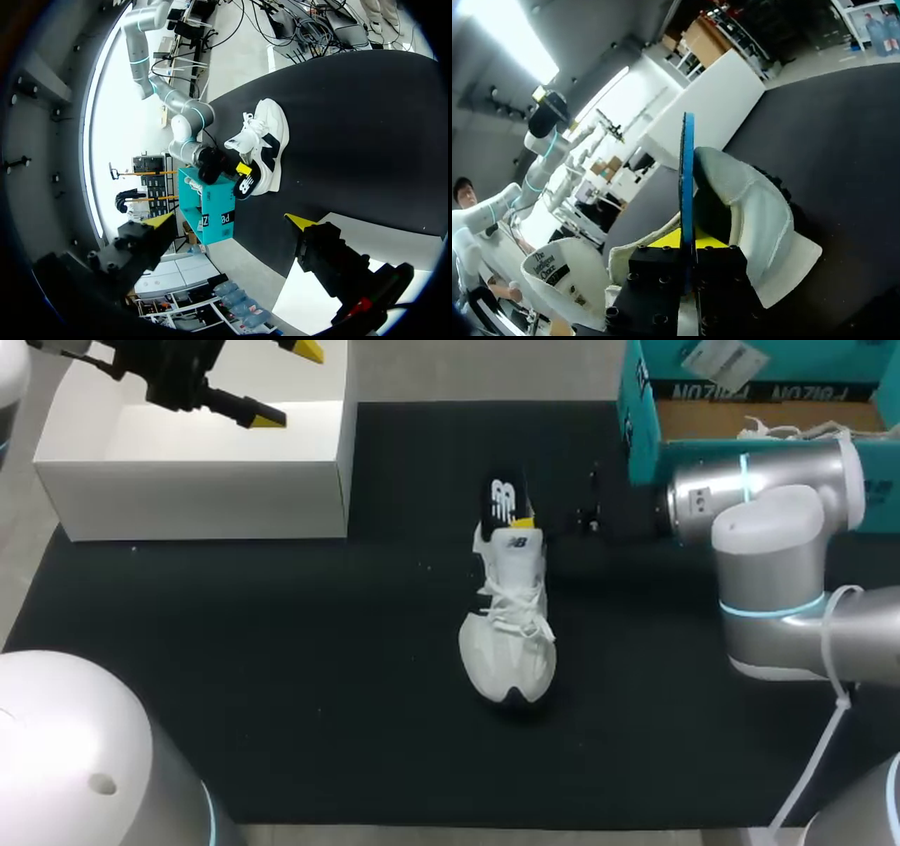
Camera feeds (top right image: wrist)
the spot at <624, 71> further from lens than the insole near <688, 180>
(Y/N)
Y

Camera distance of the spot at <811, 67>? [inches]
64.6 inches

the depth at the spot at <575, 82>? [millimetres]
3892 millimetres

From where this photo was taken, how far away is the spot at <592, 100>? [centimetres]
419.2 centimetres

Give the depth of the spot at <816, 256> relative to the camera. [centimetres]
8.5 centimetres

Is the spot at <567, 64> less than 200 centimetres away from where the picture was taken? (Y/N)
N

